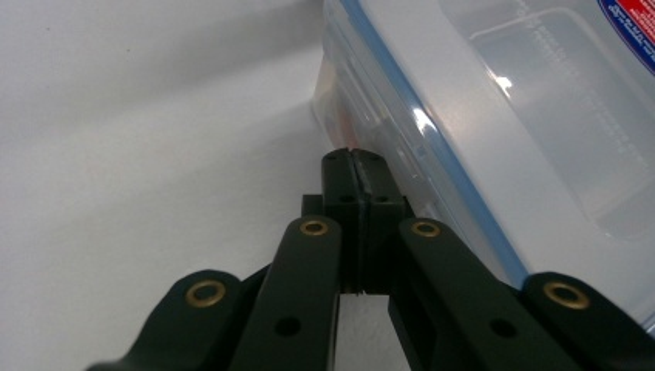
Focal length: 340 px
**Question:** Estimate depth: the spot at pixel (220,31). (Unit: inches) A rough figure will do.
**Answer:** 6 in.

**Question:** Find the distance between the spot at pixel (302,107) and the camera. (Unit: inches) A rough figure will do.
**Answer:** 6 in.

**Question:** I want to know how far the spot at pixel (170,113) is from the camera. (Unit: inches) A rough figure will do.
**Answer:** 5 in.

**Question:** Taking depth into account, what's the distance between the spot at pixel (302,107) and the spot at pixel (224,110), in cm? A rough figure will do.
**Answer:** 3 cm.

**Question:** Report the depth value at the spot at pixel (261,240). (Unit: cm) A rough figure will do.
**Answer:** 12 cm.

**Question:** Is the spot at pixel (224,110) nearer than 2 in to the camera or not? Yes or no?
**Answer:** No.

